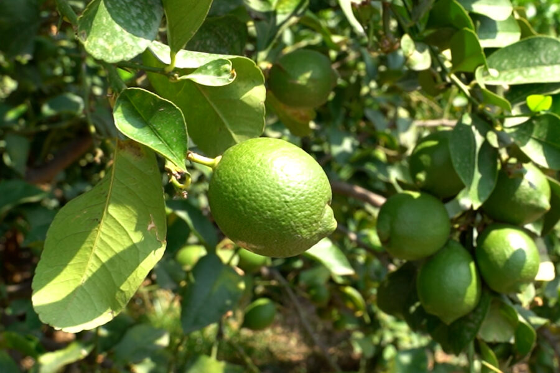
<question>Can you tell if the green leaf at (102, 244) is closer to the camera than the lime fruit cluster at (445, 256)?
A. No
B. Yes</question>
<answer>B</answer>
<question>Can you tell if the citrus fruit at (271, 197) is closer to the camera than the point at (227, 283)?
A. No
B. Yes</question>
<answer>B</answer>
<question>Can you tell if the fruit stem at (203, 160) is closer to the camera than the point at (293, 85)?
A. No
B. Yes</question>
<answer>B</answer>
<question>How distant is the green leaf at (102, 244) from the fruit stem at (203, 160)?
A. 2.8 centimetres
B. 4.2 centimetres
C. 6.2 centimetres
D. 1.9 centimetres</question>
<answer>C</answer>
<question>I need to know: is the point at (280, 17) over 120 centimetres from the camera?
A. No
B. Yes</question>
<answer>A</answer>
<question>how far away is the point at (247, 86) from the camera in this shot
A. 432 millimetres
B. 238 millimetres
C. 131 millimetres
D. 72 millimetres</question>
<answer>A</answer>
